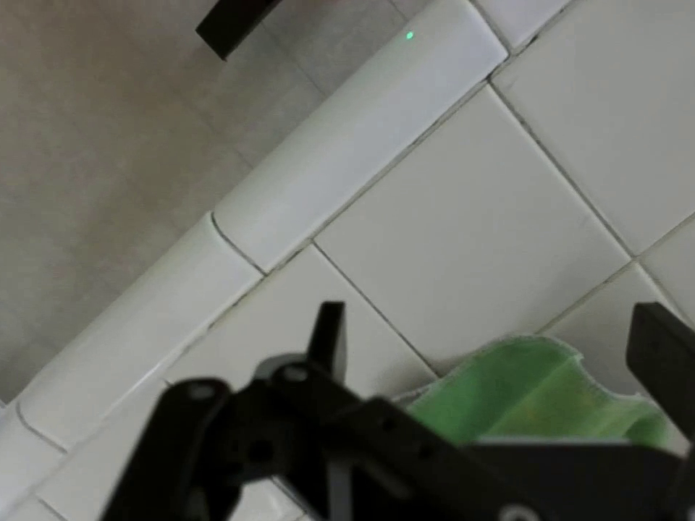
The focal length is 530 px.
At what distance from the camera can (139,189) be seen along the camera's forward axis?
1305 mm

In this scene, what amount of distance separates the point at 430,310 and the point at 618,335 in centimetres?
9.5

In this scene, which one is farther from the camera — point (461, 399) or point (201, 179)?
point (201, 179)

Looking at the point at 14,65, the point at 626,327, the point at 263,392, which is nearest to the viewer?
the point at 263,392

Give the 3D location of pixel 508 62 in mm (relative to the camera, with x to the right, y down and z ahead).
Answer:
(71, -88, 230)

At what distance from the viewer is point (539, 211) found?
9.63 inches

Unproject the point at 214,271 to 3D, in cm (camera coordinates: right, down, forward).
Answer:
(-6.5, 0.6, 27.0)

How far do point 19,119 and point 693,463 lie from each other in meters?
1.502

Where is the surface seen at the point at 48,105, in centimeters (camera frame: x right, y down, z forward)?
(-68.0, -35.5, 127.7)

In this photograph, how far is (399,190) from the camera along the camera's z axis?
0.250 metres

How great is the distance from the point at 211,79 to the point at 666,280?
1.146m

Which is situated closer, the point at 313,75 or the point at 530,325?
the point at 530,325

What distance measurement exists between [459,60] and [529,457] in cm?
18.8

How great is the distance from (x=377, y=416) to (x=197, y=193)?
4.142 feet

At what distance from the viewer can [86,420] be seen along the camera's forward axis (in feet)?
0.985

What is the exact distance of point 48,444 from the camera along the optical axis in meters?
0.306

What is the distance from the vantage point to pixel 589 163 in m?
0.236

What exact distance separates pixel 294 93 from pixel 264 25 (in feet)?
0.495

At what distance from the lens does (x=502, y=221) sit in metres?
0.248

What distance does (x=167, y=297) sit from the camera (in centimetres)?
27.6

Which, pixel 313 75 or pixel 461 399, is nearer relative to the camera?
pixel 461 399

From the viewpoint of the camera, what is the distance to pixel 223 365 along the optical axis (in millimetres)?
285

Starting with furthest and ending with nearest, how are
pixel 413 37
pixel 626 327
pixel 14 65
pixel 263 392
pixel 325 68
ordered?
pixel 14 65 > pixel 325 68 > pixel 626 327 > pixel 413 37 > pixel 263 392
